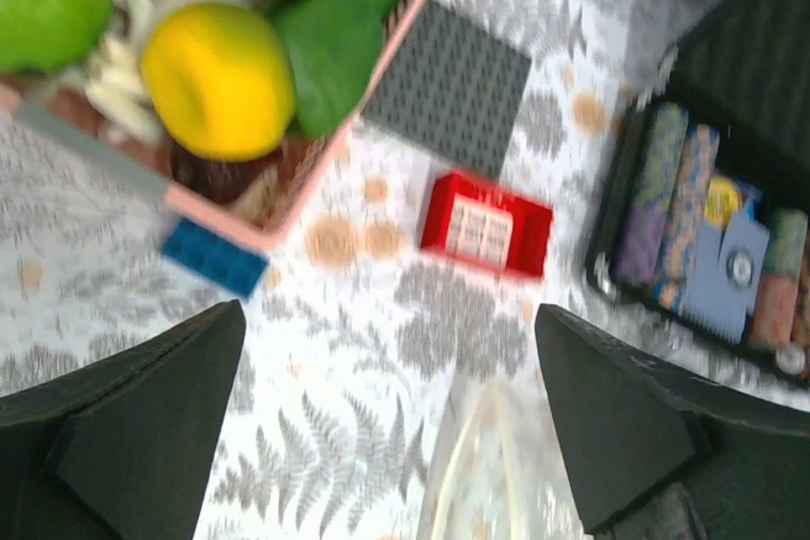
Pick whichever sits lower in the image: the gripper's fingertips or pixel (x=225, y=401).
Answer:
pixel (x=225, y=401)
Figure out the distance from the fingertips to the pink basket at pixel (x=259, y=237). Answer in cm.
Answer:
16.2
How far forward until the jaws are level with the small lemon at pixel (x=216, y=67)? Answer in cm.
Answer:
12.4
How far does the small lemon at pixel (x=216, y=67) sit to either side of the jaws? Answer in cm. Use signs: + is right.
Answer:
-7.5
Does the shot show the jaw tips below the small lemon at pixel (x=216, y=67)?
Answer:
yes
